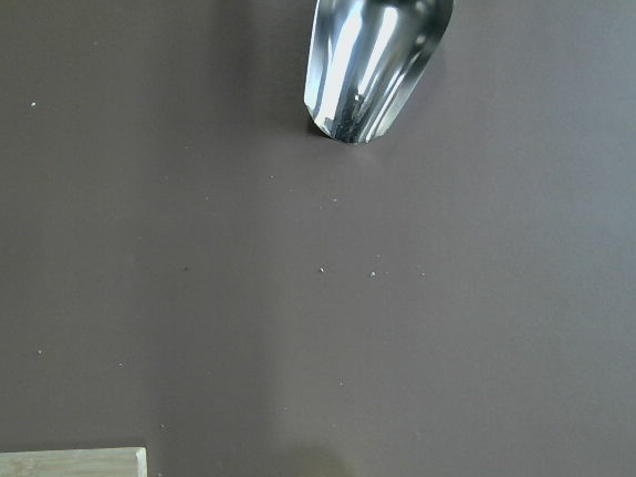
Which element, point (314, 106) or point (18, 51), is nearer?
point (314, 106)

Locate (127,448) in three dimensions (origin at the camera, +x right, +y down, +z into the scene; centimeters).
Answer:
(-14.5, 16.0, 38.5)

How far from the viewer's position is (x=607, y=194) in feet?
1.295

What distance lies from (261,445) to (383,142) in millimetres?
252

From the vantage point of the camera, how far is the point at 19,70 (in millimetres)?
417

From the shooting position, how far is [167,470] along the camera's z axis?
38.9 centimetres

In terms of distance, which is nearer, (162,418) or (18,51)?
(162,418)

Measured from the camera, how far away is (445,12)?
1.209 feet

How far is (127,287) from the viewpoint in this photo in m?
0.400

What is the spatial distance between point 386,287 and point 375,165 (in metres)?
0.095

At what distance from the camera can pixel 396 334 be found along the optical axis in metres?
0.391

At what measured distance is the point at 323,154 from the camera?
404 mm

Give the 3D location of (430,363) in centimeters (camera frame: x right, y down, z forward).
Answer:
(8.6, 9.5, 38.9)

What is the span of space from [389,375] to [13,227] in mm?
320

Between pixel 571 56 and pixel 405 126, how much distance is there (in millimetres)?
141

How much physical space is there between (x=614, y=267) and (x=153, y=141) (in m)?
0.371

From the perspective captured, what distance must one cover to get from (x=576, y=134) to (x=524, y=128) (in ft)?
0.131

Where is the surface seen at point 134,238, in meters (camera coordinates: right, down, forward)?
(-0.145, 0.000, 0.403)

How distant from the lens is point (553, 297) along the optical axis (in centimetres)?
39.0

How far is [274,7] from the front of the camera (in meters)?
0.415
